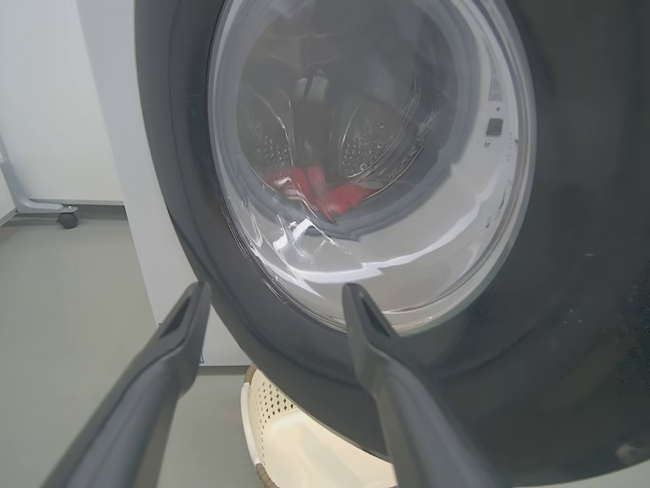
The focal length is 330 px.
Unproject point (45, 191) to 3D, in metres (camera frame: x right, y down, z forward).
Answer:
(-0.894, -0.173, 0.952)

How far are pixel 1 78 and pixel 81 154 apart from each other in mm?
270

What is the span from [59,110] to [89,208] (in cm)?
30.2

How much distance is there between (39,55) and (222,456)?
41.46 inches

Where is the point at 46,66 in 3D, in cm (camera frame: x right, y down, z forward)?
(-73.5, -47.5, 78.7)

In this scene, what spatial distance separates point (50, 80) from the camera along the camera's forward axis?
80.5 cm

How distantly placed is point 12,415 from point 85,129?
794 millimetres

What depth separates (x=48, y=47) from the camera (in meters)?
0.767

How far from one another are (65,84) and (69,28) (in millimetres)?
140

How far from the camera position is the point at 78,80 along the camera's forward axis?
815mm

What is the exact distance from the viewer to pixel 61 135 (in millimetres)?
877

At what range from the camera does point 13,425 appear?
0.379 meters

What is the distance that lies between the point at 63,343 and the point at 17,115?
30.25 inches

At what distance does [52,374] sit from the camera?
1.486 ft

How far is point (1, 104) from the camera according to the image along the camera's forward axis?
2.669 ft

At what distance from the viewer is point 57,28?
0.752 metres

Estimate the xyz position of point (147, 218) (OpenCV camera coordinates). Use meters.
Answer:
(-0.243, -0.036, 0.431)

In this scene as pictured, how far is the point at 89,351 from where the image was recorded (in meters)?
0.503
